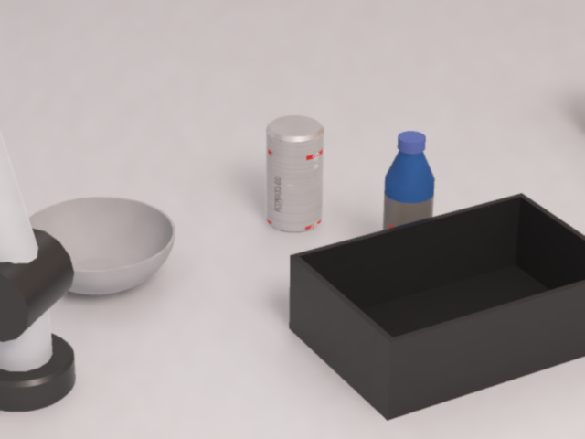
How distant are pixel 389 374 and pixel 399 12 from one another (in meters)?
1.072

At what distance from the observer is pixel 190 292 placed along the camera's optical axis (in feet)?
6.258

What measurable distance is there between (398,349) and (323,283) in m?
0.126

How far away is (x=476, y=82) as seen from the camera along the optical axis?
2413 mm

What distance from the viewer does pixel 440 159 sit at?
2.201 metres

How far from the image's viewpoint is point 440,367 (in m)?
1.703

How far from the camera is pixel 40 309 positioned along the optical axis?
166.7 centimetres

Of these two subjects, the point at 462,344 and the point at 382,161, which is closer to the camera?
the point at 462,344

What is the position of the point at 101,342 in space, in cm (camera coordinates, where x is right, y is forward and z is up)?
(-19.6, 181.6, -12.6)

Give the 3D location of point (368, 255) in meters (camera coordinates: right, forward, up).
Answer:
(0.080, 1.847, -0.038)

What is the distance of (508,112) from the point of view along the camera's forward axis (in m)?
2.327

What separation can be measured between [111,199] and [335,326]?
0.362m

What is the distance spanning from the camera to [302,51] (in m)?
2.502

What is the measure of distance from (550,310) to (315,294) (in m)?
0.234

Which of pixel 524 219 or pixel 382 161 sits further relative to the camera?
pixel 382 161

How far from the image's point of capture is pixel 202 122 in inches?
90.17

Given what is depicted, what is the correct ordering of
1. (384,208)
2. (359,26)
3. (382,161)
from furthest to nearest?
(359,26) → (382,161) → (384,208)
